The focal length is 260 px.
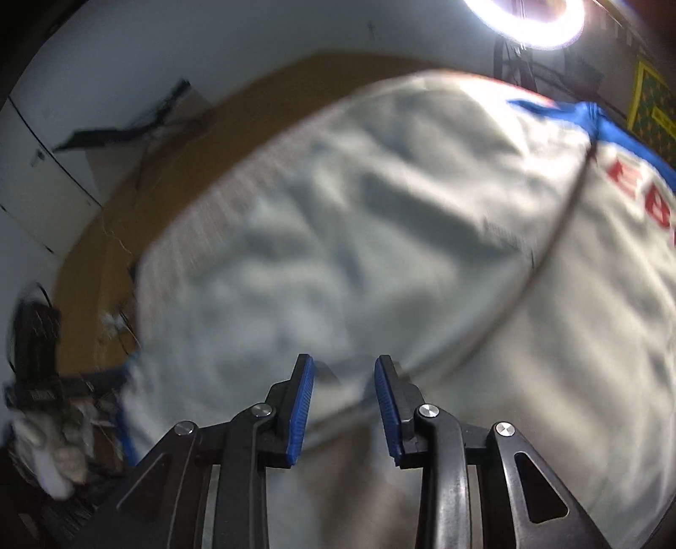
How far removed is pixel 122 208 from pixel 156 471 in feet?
5.897

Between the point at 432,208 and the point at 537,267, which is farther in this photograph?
the point at 432,208

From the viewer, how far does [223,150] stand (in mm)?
1005

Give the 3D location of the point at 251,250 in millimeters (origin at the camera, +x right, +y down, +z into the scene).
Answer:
(-69, -34, 197)

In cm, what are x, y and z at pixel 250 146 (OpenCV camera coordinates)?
(-37.5, -62.0, 93.9)

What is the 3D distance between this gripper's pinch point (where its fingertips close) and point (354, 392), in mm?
19

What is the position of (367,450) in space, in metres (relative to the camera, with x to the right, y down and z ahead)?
(0.015, 0.084, 0.120)

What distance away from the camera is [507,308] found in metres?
0.125

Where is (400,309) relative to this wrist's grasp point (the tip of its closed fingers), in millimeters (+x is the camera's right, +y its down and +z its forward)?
(33, -27, 12)

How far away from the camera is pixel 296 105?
1.042m

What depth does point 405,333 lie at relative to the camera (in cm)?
13.5

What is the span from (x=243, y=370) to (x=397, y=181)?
0.584 feet

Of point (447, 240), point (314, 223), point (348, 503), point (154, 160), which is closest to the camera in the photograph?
point (348, 503)

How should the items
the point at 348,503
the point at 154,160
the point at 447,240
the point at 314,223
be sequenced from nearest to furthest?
1. the point at 348,503
2. the point at 447,240
3. the point at 314,223
4. the point at 154,160

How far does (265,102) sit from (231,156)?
0.577 metres

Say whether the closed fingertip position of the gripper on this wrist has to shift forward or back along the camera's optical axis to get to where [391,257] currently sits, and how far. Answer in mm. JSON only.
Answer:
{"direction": "forward", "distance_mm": 29}

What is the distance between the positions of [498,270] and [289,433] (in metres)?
0.135

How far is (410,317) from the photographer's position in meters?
0.138

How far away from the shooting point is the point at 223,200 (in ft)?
0.871

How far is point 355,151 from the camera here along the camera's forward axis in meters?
0.226

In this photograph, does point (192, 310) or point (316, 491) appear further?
point (192, 310)

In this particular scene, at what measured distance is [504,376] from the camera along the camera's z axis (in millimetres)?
107

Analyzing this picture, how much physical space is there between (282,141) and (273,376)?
0.970 feet

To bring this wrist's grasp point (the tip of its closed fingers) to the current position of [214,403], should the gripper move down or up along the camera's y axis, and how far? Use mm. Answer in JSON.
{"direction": "down", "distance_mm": 35}

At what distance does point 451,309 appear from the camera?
0.430 feet

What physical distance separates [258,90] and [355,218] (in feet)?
6.367

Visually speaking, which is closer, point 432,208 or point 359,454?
point 359,454
